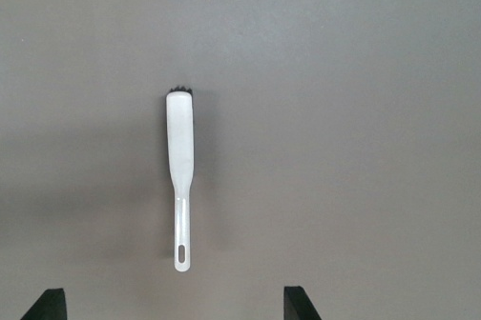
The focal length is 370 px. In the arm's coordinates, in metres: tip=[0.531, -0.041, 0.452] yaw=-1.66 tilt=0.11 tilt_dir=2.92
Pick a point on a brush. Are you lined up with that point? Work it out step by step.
Brush: pixel (179, 150)
Going straight down, the gripper lands at: (194, 134)
Offset right in the image ≈ -0.022 m
Offset up in the image ≈ -0.019 m
Image right, in the arm's axes = (cos(yaw), sin(yaw)) = (cos(-1.66), sin(-1.66)) = (-0.089, -0.996)
Image up, in the arm's axes = (-sin(yaw), cos(yaw)) = (0.996, -0.089)
Move = offset right · image right + offset up · image up = -0.022 · (-0.089, -0.996) + (-0.019) · (0.996, -0.089) = (-0.017, 0.024) m
New position = tip + move = (0.531, -0.041) + (-0.017, 0.024) = (0.514, -0.017) m
Length of the move = √((-0.017)² + 0.024²) = 0.029 m
Lined up (within 0.02 m)? 0.029 ≥ 0.02, so no
